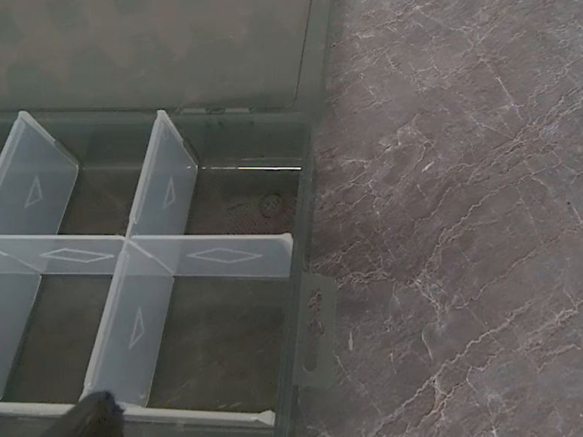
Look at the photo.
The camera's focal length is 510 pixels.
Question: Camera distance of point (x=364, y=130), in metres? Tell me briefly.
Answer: About 0.303 m.

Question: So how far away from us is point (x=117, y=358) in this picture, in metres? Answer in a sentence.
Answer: It's roughly 0.237 m from the lens.

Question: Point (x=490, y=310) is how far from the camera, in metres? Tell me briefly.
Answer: 0.251 m.

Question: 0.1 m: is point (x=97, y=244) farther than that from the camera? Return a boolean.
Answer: true

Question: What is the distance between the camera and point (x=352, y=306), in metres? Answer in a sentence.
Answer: It's 0.267 m away.

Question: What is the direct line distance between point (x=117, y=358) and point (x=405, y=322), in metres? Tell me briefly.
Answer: Around 0.130 m, point to point.

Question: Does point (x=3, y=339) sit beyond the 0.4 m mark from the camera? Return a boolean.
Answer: false

